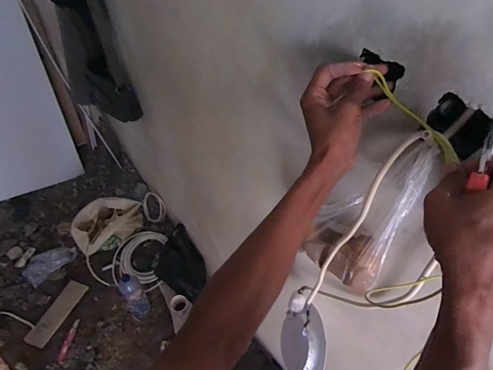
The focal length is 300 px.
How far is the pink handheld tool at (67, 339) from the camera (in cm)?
133.3
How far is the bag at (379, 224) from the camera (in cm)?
43.7
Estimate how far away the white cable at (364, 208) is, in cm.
45.1
